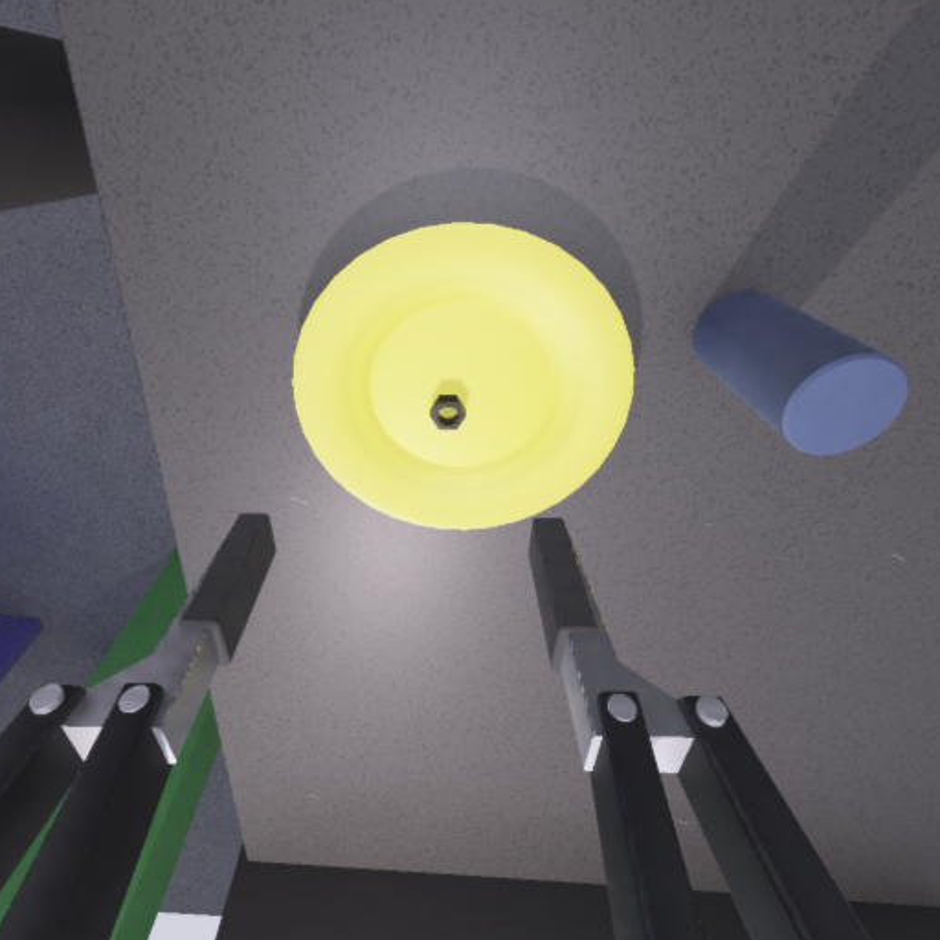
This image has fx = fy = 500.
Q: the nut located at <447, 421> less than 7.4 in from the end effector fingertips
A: yes
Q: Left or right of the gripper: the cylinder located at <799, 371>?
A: right
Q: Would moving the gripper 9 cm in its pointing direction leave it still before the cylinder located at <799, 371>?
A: no
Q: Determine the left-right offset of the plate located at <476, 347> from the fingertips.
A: right 2.7 cm
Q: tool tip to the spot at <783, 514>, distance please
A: about 26.8 cm
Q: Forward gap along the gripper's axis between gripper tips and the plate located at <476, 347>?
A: about 12.7 cm
